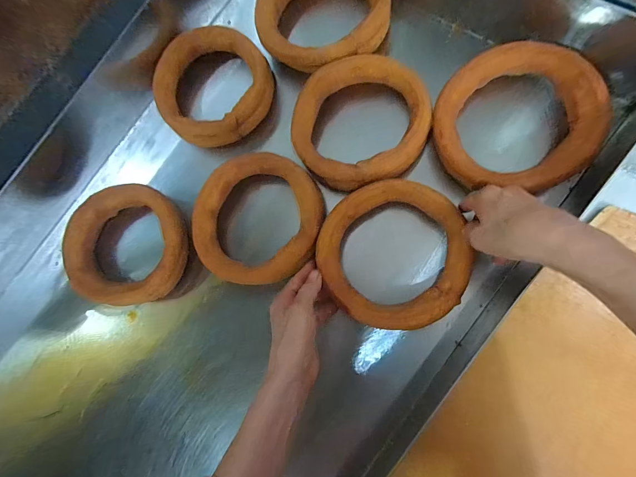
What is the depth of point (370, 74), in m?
0.409
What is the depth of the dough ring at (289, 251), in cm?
43.3
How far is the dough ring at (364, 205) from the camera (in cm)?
39.0
